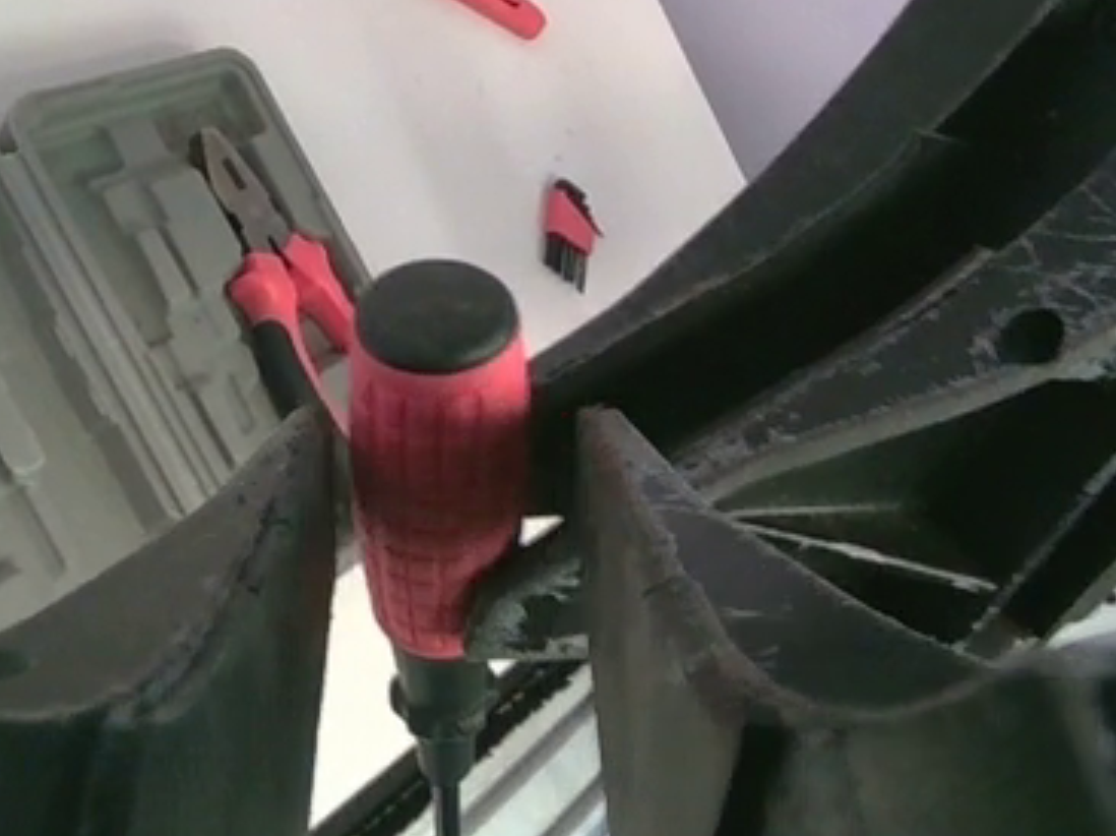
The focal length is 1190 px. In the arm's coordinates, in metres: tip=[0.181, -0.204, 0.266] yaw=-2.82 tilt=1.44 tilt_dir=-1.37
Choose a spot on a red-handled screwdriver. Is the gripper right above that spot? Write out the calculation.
Red-handled screwdriver: at (440, 373)
Spot straight below the gripper: (454, 440)
Error right in the image ~ -0.018 m
Error up in the image ~ -0.003 m
Image right, in the arm's axes = (cos(yaw), sin(yaw)) = (cos(-2.82), sin(-2.82)) = (-0.949, -0.316)
Image up, in the arm's axes = (-sin(yaw), cos(yaw)) = (0.316, -0.949)
Move = error right * image right + error up * image up = -0.018 * (-0.949, -0.316) + (-0.003) * (0.316, -0.949) = (0.016, 0.009) m
New position = tip + move = (0.181, -0.204) + (0.016, 0.009) = (0.197, -0.195) m
Distance to move = sqrt(0.016**2 + 0.009**2) = 0.018 m
Lined up (within 0.02 m)? 0.018 < 0.02, so yes
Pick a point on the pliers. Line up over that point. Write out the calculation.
Pliers: at (285, 282)
Spot straight below the gripper: (454, 440)
Error right in the image ~ 0.125 m, ignoring height (the point only appears left of the landing spot because of the viewpoint)
Error up in the image ~ 0.171 m
Image right, in the arm's axes = (cos(yaw), sin(yaw)) = (cos(-2.82), sin(-2.82)) = (-0.949, -0.316)
Image up, in the arm's axes = (-sin(yaw), cos(yaw)) = (0.316, -0.949)
Move = error right * image right + error up * image up = 0.125 * (-0.949, -0.316) + 0.171 * (0.316, -0.949) = (-0.065, -0.202) m
New position = tip + move = (0.181, -0.204) + (-0.065, -0.202) = (0.116, -0.406) m
Distance to move = sqrt((-0.065)**2 + (-0.202)**2) = 0.212 m
Already lined up (within 0.02 m)? 0.212 >= 0.02, so no
